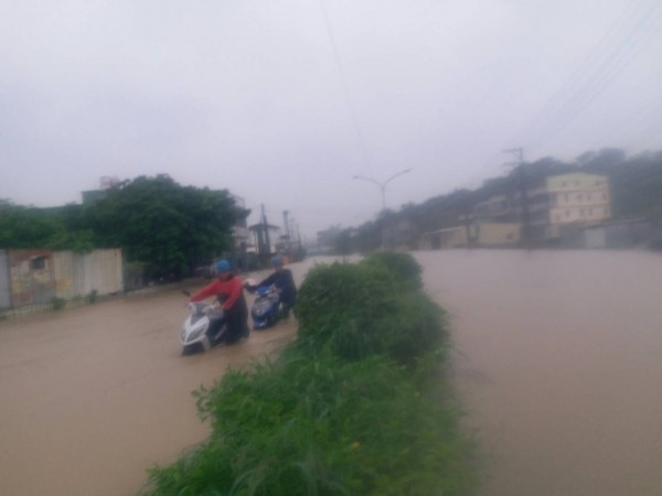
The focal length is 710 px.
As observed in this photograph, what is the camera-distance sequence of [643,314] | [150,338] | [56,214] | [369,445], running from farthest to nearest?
[56,214]
[150,338]
[643,314]
[369,445]

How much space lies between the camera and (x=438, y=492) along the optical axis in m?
3.40

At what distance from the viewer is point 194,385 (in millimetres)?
7797

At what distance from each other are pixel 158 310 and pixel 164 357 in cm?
1076

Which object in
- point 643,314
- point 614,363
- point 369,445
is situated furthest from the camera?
point 643,314

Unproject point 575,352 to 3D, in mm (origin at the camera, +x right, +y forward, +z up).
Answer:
(2780, 8109, -1186)

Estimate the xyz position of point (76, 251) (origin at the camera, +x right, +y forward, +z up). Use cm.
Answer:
(-955, 2678, -15)

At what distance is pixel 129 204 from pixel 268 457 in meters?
29.4

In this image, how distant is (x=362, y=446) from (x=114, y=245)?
93.7ft

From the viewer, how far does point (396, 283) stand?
9.14 m

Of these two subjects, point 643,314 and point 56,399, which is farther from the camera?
point 643,314

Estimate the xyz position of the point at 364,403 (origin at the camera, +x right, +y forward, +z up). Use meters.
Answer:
(0.22, 4.62, -1.01)

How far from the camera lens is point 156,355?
10.6 metres

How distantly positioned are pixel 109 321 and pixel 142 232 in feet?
43.9

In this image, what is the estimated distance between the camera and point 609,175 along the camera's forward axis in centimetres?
1764

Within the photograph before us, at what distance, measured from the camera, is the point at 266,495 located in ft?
11.6

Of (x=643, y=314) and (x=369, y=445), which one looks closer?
(x=369, y=445)

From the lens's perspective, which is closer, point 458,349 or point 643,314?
point 458,349

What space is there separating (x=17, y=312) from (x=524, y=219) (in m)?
16.9

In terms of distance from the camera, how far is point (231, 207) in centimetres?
3509

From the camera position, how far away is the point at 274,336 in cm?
1046

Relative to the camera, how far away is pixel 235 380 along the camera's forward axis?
5230mm

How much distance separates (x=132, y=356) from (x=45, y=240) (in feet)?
55.0
